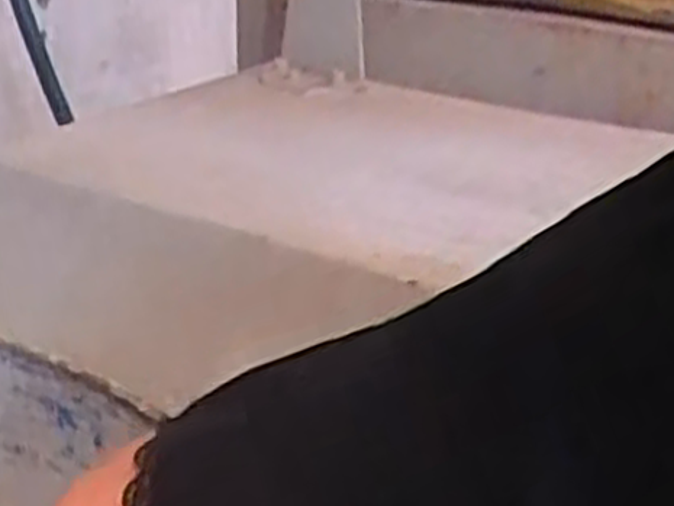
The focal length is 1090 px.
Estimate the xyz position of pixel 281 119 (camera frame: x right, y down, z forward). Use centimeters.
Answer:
(-3.9, -9.4, 76.6)

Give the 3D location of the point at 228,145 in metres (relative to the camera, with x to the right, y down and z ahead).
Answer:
(-0.069, -0.068, 0.693)

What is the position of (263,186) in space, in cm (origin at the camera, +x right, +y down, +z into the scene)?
(-4.3, -3.9, 63.7)

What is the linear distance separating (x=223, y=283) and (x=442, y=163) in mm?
191

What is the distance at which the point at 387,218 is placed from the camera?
620 mm

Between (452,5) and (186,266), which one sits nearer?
(186,266)

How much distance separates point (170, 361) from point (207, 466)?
0.30 meters

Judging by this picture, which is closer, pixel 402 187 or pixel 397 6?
pixel 402 187

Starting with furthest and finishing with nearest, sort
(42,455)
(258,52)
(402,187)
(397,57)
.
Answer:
(258,52), (397,57), (402,187), (42,455)

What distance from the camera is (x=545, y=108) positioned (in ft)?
2.74

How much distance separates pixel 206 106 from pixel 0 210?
18.2cm

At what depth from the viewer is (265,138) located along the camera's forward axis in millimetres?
716

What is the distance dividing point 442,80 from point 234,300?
368 mm

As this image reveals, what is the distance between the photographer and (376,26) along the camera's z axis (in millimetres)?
889

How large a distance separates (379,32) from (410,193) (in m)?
0.27

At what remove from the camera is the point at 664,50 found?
31.37 inches

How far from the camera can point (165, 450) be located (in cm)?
31.1

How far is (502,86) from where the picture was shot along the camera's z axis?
2.822 ft

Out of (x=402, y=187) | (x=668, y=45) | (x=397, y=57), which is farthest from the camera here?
(x=397, y=57)

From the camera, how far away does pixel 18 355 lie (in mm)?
515

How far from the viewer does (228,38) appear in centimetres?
223.2

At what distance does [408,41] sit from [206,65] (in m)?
1.33
